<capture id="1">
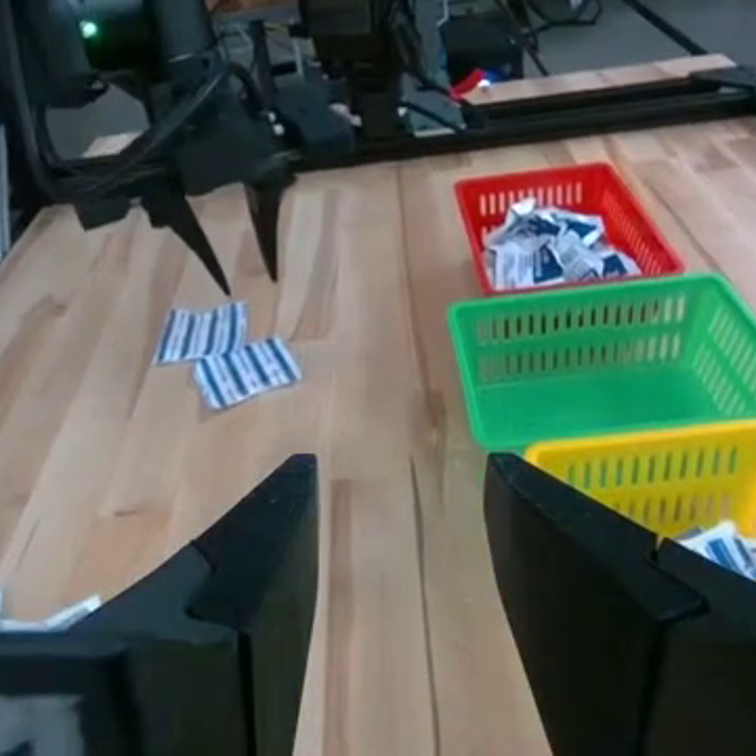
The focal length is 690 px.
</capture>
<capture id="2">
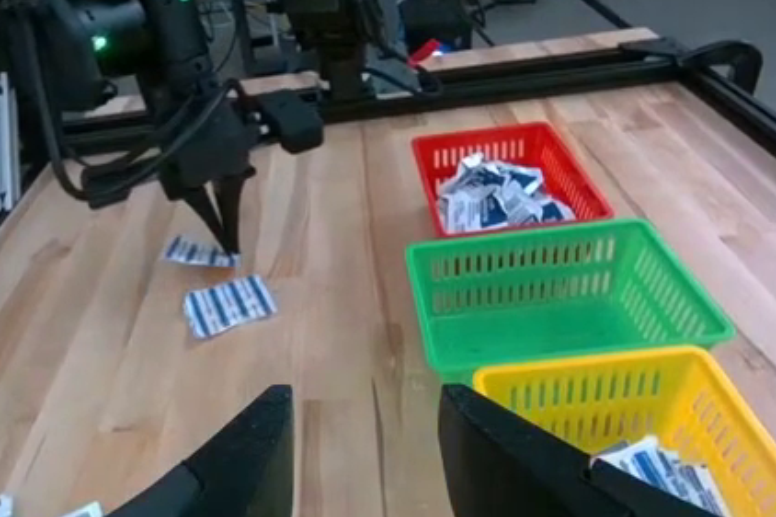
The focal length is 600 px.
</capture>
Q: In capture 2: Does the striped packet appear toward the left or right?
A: Left
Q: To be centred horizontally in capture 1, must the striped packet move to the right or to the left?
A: Right
